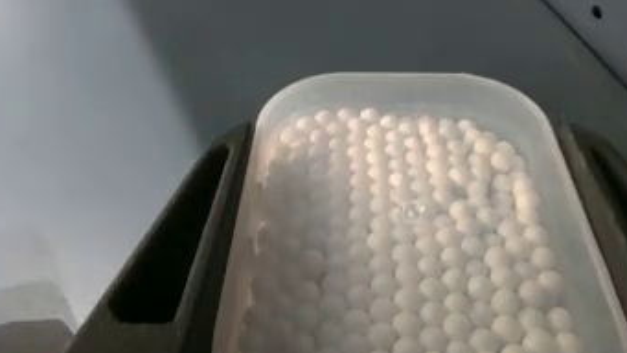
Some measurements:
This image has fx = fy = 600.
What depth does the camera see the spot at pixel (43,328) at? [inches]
7.7

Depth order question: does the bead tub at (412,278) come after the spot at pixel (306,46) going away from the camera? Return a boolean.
False

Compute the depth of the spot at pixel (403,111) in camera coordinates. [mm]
123

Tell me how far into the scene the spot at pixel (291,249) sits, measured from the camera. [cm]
10.3

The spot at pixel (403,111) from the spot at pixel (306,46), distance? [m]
0.128

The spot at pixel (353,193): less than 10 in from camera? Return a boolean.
True

